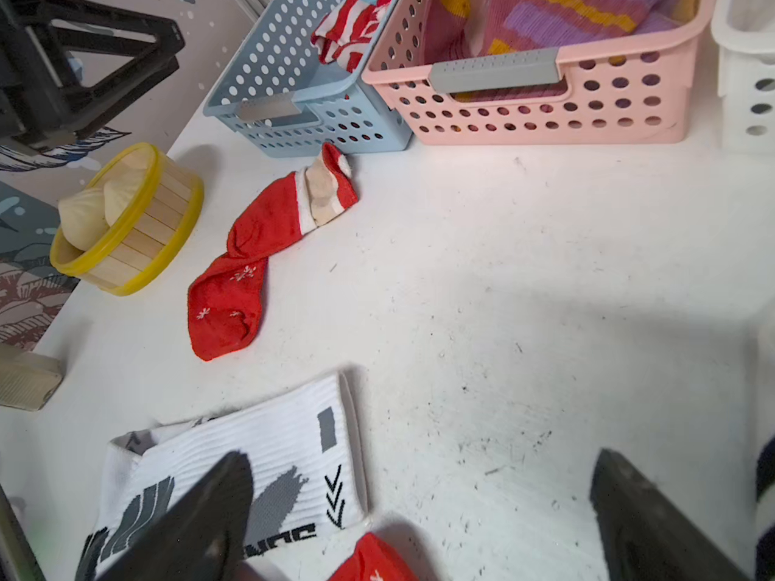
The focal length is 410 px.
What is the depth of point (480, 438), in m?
0.223
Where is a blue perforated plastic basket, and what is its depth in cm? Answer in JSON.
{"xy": [288, 101], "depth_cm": 32.4}
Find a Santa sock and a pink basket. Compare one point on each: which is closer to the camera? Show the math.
Santa sock: pixel (304, 200), depth: about 37.9 cm
Pink basket: pixel (621, 101), depth: about 23.8 cm
Compare the depths: 23.8 < 37.9
Closer: pink basket
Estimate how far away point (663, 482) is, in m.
0.179
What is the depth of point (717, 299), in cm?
20.2
